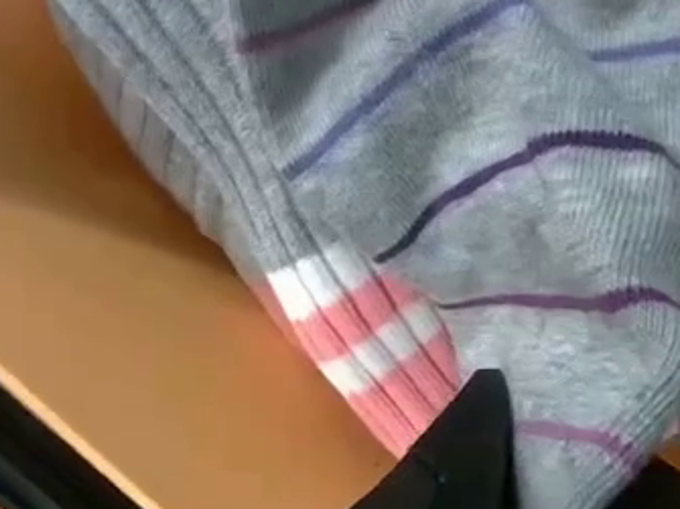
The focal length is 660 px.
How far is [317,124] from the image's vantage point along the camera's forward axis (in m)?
0.118

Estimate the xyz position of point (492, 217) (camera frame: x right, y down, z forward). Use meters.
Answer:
(0.023, -0.005, 0.097)

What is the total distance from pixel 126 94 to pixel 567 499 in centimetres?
11.3

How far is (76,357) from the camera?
12.5cm

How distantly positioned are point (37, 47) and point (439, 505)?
13.5 centimetres

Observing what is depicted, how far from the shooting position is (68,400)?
0.390 ft

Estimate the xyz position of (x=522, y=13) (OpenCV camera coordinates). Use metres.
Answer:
(0.029, -0.038, 0.102)

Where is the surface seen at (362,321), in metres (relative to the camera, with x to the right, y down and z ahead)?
(0.005, 0.013, 0.132)

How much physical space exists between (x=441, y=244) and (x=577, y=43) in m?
0.039

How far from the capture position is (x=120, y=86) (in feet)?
0.449

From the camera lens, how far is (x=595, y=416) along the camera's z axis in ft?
0.236

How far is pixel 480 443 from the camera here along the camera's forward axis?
0.072m

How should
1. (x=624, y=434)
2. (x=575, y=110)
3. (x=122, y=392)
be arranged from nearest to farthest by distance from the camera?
(x=624, y=434) → (x=575, y=110) → (x=122, y=392)

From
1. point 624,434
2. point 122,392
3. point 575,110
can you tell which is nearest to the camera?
point 624,434

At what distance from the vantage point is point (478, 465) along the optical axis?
0.066 meters

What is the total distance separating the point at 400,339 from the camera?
0.130 meters

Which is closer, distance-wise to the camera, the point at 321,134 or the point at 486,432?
the point at 486,432

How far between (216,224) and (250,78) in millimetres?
39

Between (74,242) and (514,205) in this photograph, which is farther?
(74,242)

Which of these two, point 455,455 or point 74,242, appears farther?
point 74,242

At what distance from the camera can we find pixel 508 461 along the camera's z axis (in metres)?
0.072
